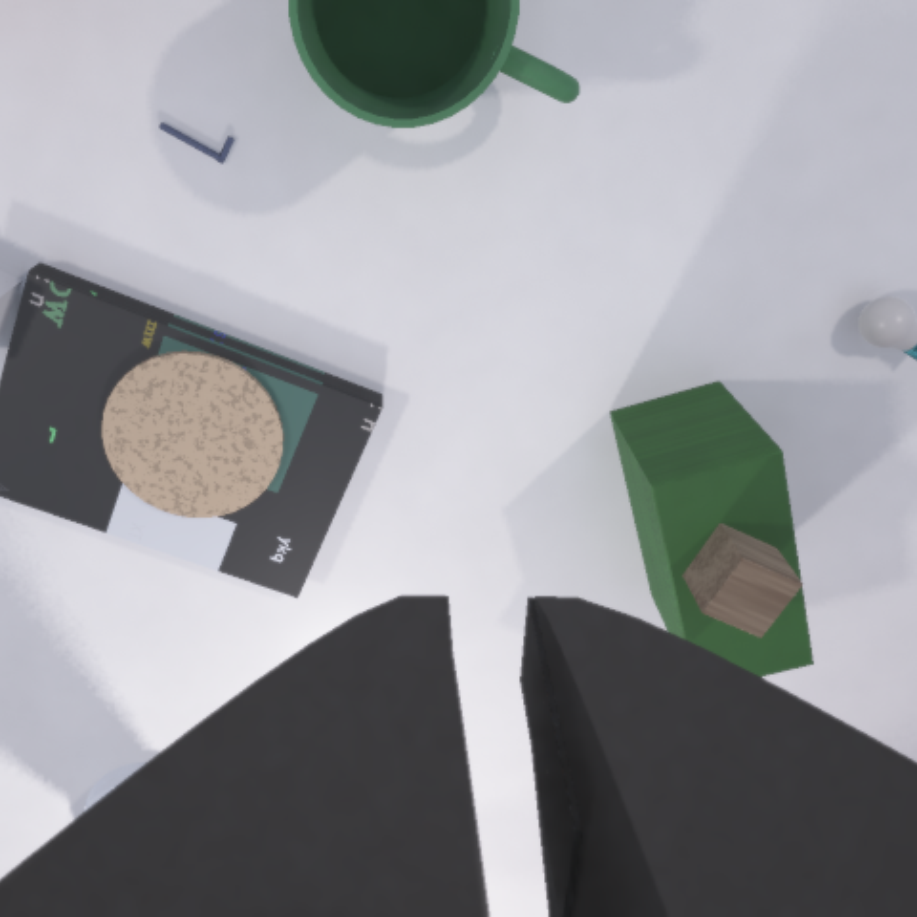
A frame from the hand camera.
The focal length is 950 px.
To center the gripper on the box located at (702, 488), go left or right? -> right
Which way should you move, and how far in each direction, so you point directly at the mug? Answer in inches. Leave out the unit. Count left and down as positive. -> [0.1, -0.9]
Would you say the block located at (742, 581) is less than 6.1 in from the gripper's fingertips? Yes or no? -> No
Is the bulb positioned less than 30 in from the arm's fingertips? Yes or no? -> Yes
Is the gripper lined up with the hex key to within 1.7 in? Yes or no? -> No
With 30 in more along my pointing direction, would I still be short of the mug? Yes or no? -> No
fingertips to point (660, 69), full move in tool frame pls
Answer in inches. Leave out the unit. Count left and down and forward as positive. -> [-4.2, -0.7, 14.7]
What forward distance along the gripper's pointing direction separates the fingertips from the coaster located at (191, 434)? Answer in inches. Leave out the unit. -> 13.5
